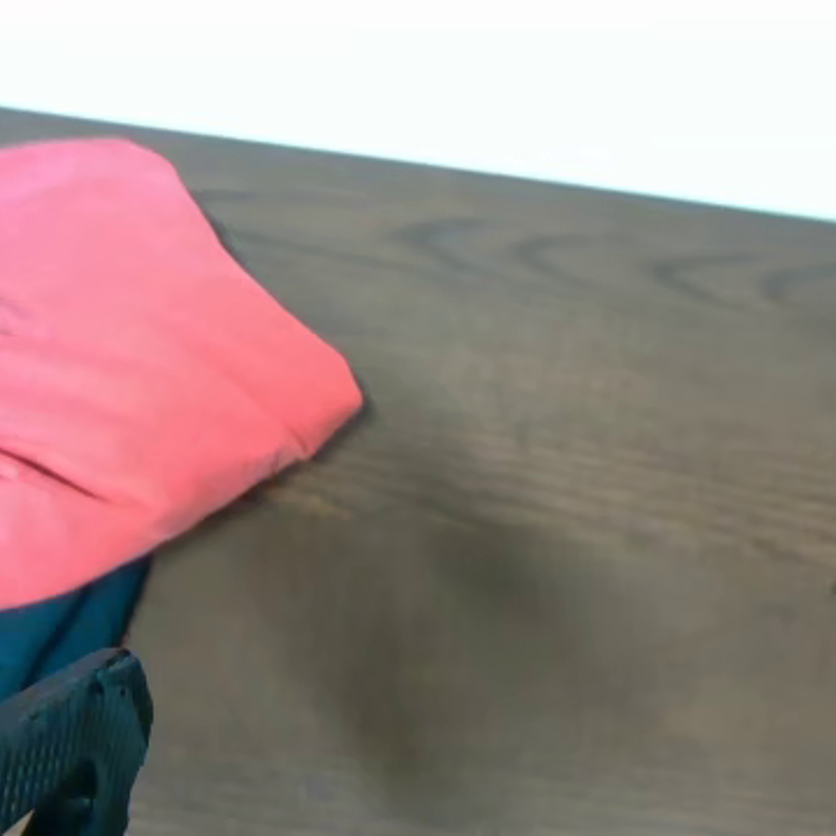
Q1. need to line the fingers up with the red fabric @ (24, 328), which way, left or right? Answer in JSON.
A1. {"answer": "left"}

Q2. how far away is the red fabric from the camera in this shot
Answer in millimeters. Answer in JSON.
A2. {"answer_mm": 346}

